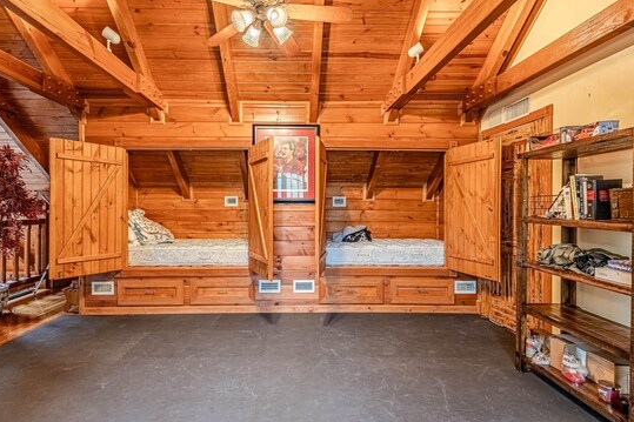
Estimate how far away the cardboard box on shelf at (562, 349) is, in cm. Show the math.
Edges: (561, 336), (561, 370)
True size: about 24.3 cm
Apparent size = 370 - 336 = 34 px
Focal length: about 310 px
Depth = focal length * true size / apparent size = 310 * 24.3 / 34 = 221.6 cm
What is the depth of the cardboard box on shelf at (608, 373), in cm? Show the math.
Edges: (586, 361), (629, 379)
True size: about 28.6 cm
Apparent size = sqrt((629 - 586)^2 + (379 - 361)^2) = 47 px
Depth = focal length * true size / apparent size = 310 * 28.6 / 47 = 188.6 cm
